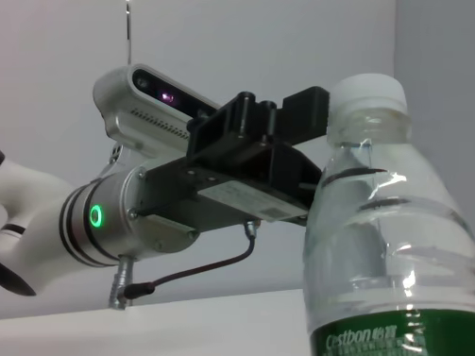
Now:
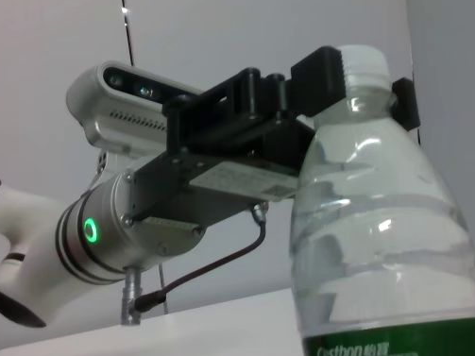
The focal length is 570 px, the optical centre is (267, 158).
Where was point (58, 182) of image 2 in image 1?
[46, 160]
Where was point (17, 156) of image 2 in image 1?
[9, 130]
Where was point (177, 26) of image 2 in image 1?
[177, 21]
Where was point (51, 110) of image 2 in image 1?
[47, 89]
